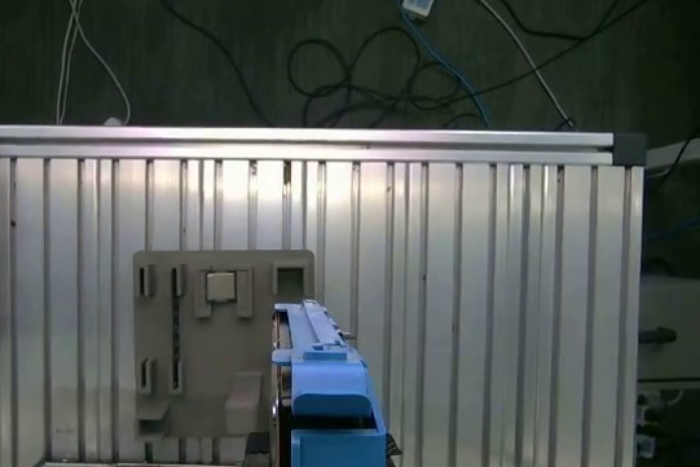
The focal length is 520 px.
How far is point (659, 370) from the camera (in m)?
1.051
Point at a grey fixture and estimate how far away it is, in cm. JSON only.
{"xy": [210, 330], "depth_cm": 59.1}
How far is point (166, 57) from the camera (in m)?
1.420
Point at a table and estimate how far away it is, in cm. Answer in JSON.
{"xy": [494, 330], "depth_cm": 60.1}
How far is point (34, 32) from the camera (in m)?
1.431
